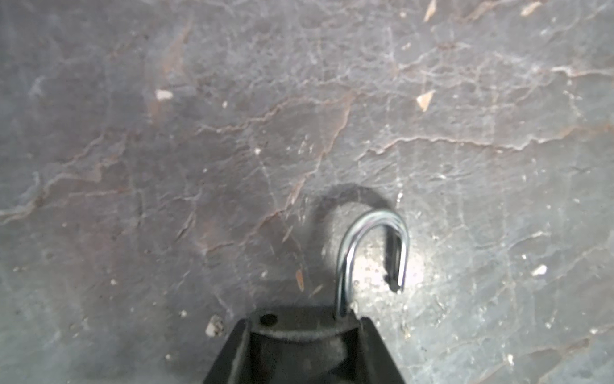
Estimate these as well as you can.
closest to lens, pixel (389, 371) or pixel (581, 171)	Pixel (389, 371)
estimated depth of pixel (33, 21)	71 mm
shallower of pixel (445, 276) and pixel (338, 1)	Pixel (338, 1)
